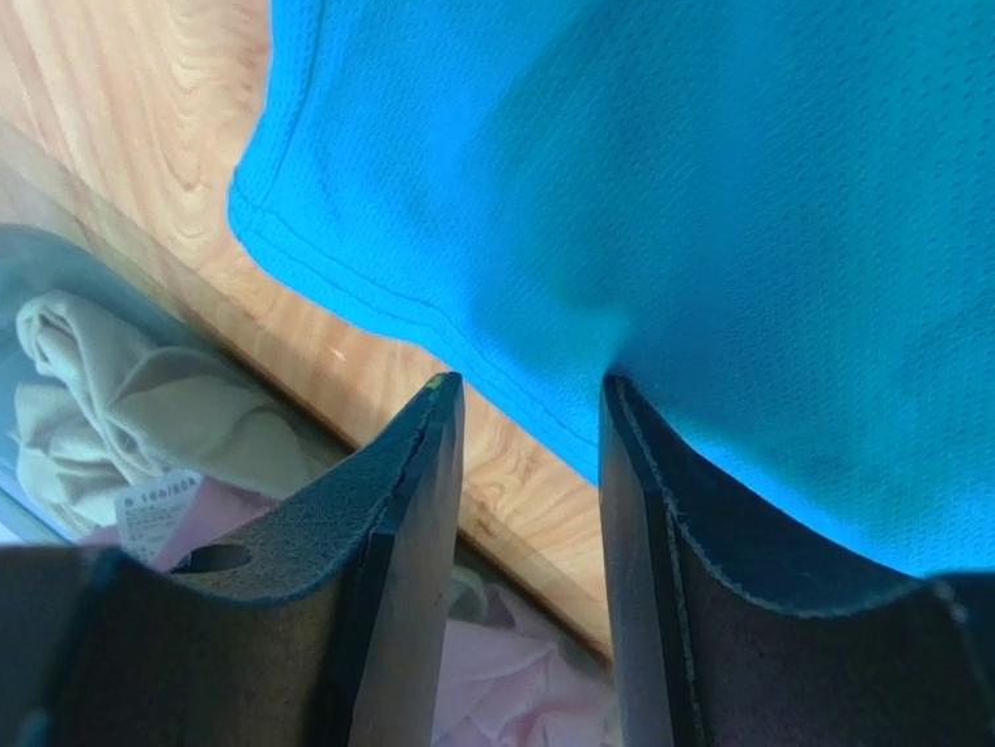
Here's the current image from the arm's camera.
Centering the tool tip on the cloth located at (817, 114) calls for a sideways translation of 2.9 centimeters right.
